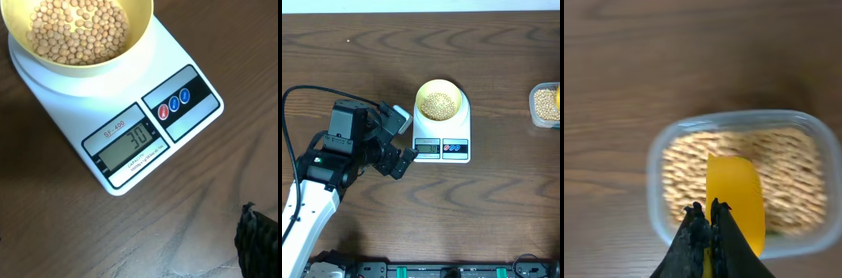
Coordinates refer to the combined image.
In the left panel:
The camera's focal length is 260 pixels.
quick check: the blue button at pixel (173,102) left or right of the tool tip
Right.
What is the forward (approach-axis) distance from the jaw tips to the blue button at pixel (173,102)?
17.7cm.
